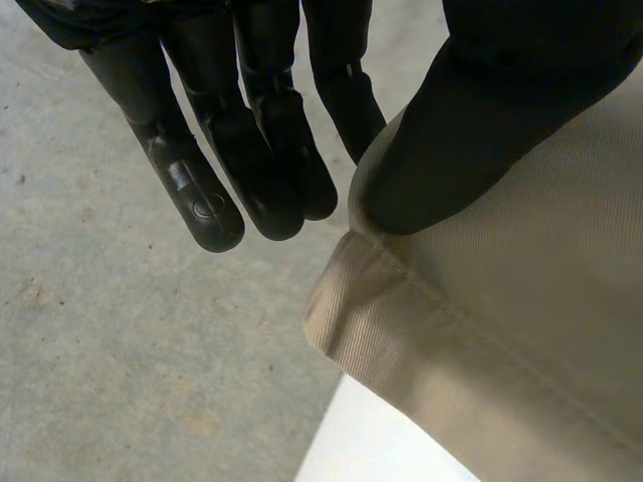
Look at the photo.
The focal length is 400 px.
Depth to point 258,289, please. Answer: Along the camera's viewing axis, point 258,289 is 0.540 m out.
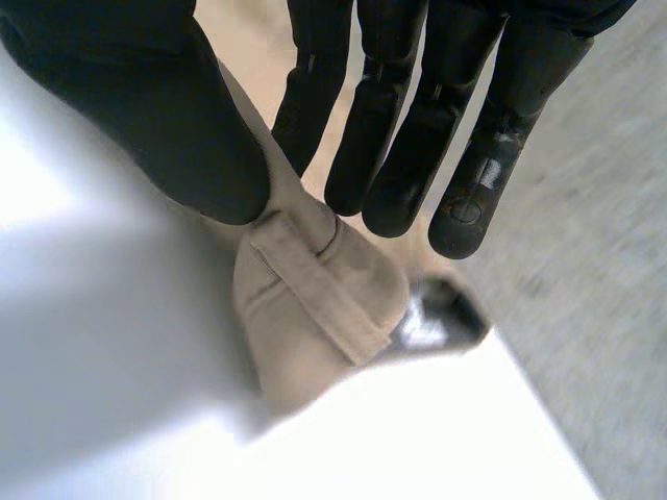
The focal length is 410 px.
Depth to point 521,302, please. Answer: Along the camera's viewing axis, point 521,302 is 0.522 m out.
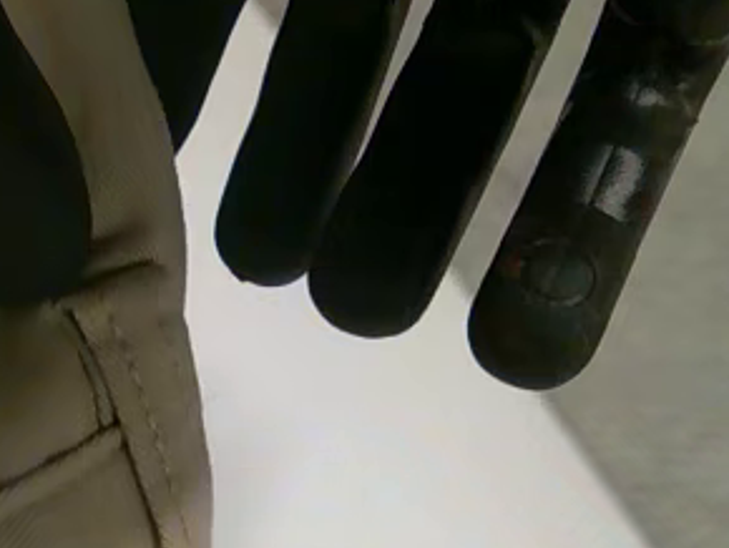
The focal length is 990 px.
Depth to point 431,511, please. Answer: Along the camera's viewing axis, point 431,511 is 0.480 m out.
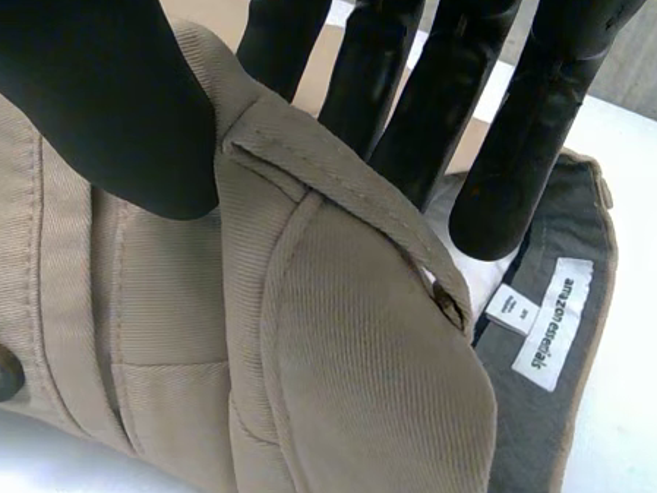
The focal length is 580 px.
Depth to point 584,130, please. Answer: Along the camera's viewing axis, point 584,130 is 0.532 m out.
